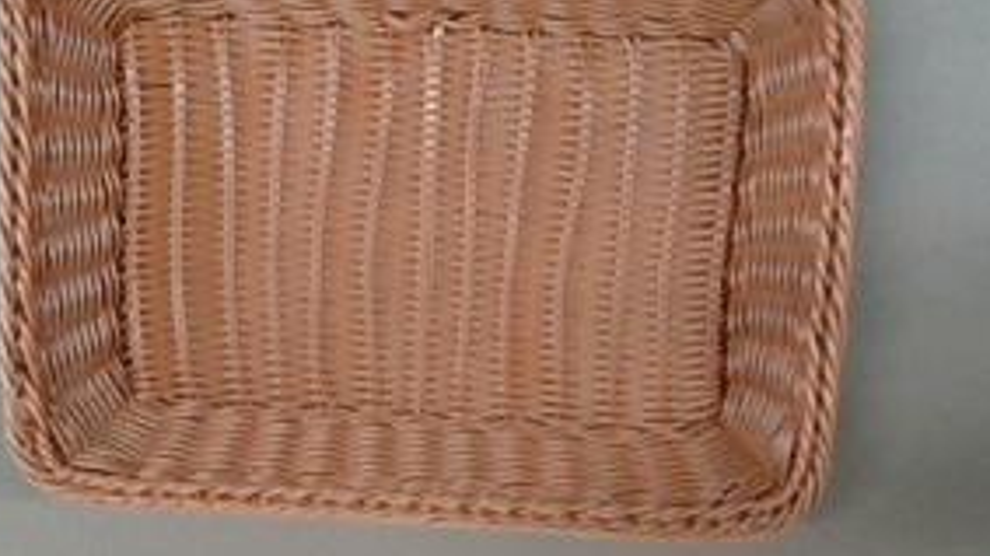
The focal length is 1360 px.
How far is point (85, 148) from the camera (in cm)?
58.7
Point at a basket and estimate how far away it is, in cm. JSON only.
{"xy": [442, 218], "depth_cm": 60.7}
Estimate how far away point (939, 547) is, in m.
0.629
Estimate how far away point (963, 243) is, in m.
0.608
